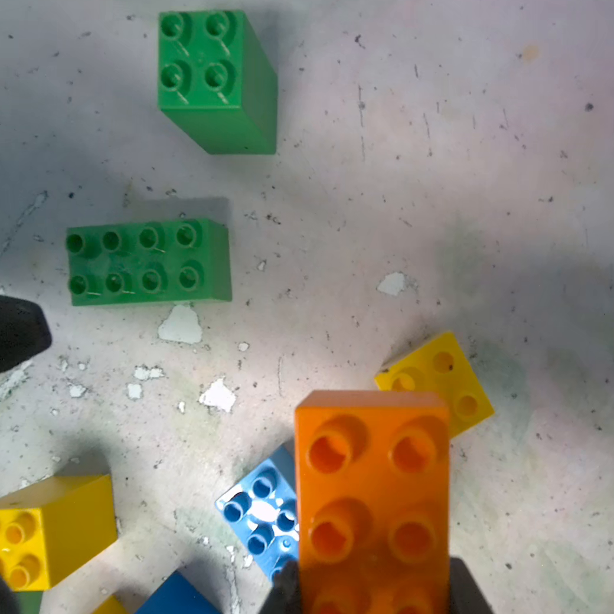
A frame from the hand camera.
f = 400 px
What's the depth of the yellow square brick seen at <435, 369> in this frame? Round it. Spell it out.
fourteen centimetres
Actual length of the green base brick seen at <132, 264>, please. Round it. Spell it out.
seven centimetres
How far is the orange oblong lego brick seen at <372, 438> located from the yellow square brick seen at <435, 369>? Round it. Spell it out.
seven centimetres
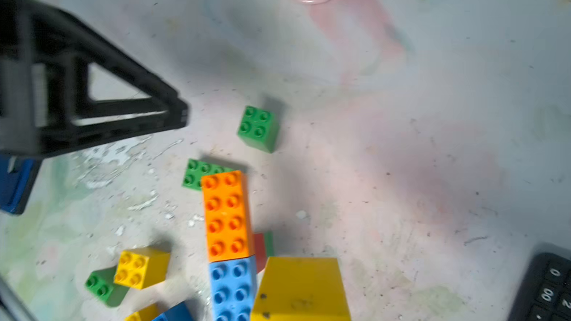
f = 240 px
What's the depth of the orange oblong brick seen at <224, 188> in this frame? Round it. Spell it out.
nineteen centimetres
